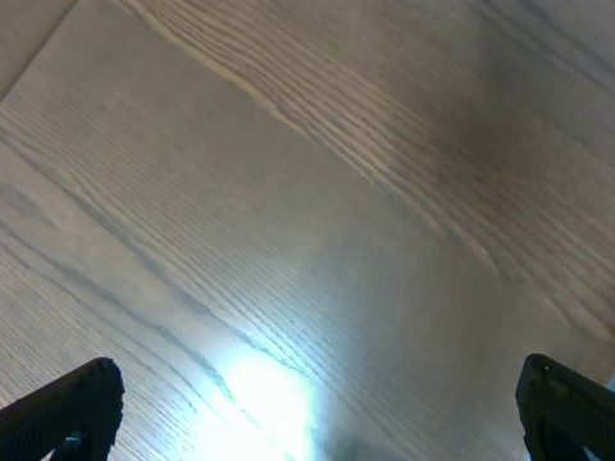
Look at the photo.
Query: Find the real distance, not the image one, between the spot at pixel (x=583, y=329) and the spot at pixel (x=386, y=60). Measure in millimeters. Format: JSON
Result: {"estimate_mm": 310}
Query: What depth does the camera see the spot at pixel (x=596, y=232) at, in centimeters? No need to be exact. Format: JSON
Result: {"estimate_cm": 37}
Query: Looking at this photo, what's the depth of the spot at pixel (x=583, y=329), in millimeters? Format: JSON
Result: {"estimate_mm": 369}
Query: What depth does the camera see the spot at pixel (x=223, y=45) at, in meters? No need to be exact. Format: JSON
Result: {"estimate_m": 0.42}
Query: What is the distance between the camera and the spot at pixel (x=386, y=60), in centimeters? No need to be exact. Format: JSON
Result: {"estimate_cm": 41}
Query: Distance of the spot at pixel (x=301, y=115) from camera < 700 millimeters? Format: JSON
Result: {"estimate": true}
